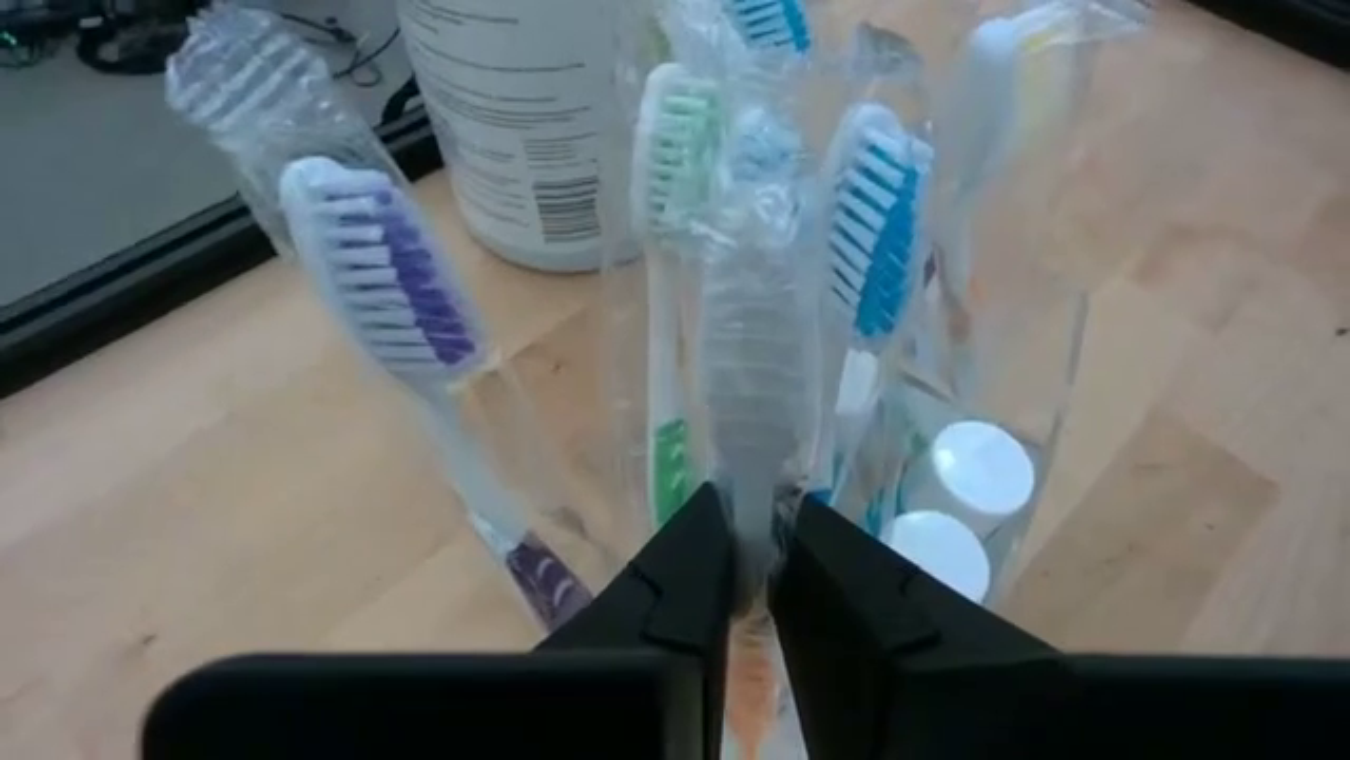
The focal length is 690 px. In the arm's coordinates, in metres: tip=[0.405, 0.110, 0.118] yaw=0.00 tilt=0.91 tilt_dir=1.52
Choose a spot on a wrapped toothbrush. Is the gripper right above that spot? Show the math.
Wrapped toothbrush: at (751, 362)
Going straight down, the gripper lands at: (743, 505)
Error right in the picture ≈ -0.003 m
Error up in the picture ≈ 0.008 m
Picture right, in the arm's axes = (cos(yaw), sin(yaw)) = (cos(0.00), sin(0.00)) = (1.000, 0.000)
Picture up, in the arm's axes = (-sin(yaw), cos(yaw)) = (0.000, 1.000)
Move = error right * picture right + error up * picture up = -0.003 * (1.000, 0.000) + 0.008 * (0.000, 1.000) = (-0.003, 0.008) m
New position = tip + move = (0.405, 0.110) + (-0.003, 0.008) = (0.402, 0.118) m
Length of the move = sqrt((-0.003)^2 + 0.008^2) = 0.009 m
Lined up (within 0.02 m)? 0.009 < 0.02, so yes
